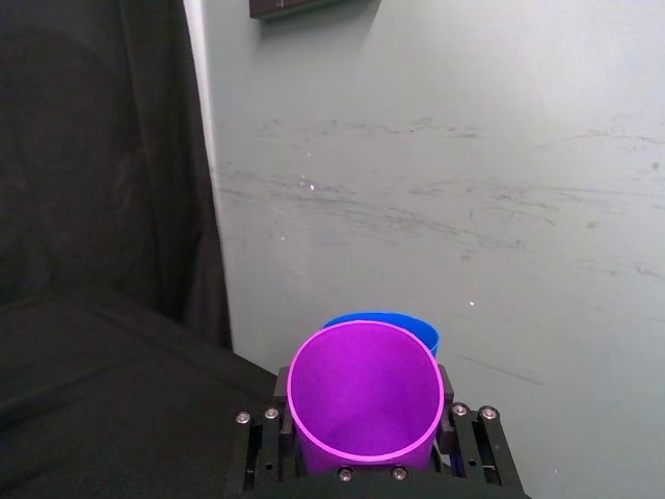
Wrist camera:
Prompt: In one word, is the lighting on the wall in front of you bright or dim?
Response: Bright

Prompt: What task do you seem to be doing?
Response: Handling or stacking cups

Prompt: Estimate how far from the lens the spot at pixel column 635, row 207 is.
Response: 45 cm

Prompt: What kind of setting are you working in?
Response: You are facing a scuffed grey panel or surface, with black fabric to the left.

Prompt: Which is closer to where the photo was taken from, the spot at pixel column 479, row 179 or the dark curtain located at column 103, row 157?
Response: the spot at pixel column 479, row 179

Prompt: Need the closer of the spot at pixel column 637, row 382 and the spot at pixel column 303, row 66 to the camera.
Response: the spot at pixel column 637, row 382

